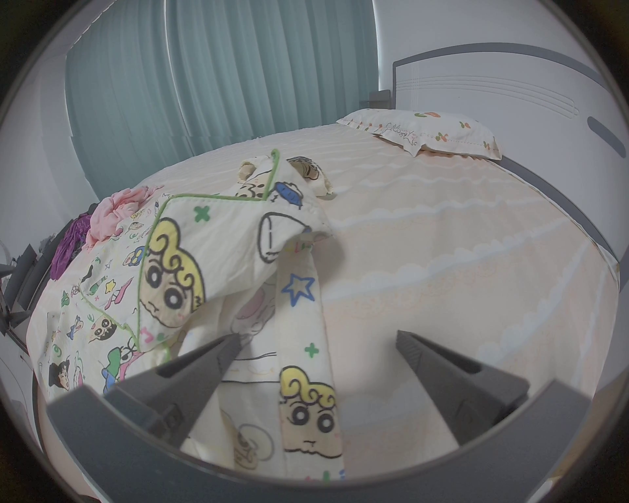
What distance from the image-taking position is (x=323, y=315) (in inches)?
4.13

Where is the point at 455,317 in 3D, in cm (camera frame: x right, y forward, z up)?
(9.3, 8.7, -4.3)

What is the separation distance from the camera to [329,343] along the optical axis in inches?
3.62

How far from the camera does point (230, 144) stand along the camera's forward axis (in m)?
1.209

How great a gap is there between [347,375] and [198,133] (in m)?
1.780

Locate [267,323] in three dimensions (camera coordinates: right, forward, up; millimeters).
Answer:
(-26, 90, -40)

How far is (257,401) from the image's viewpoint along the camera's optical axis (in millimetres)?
62

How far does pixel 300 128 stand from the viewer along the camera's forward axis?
1220 mm

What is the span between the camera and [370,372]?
7.7 centimetres

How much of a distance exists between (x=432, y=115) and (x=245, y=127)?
4.479ft

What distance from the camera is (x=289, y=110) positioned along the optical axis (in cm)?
110.7

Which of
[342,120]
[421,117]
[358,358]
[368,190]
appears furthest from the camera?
[342,120]

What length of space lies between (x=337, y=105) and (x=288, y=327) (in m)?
1.681

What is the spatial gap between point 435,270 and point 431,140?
0.394 metres

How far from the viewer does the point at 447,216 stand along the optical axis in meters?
0.157

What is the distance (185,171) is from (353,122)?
2.611ft

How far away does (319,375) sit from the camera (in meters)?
0.074

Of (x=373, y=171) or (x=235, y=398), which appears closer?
(x=235, y=398)

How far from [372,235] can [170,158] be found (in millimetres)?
1919

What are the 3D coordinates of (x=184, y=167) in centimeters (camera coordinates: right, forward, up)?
(-66.7, 68.4, 43.8)

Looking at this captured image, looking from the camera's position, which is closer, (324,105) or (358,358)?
(358,358)

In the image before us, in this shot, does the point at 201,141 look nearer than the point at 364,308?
No

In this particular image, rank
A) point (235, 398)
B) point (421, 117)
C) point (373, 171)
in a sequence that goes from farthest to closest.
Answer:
1. point (421, 117)
2. point (373, 171)
3. point (235, 398)
